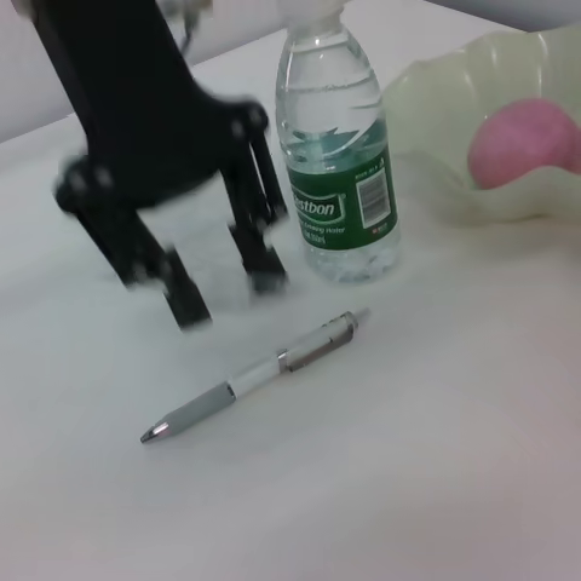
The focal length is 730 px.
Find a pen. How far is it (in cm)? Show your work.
Position in the image: (254, 378)
Edge pixels: (141, 441), (358, 321)
Size in pixels = √((358 − 141)² + (441 − 321)²) = 248 px
Physical size ≈ 13.8 cm
Distance from the camera = focal length × physical size ÷ size in pixels = 730 × 13.8 ÷ 248 = 40.6 cm
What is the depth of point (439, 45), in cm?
69.6
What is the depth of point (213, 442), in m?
0.38
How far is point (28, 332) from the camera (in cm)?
50.8
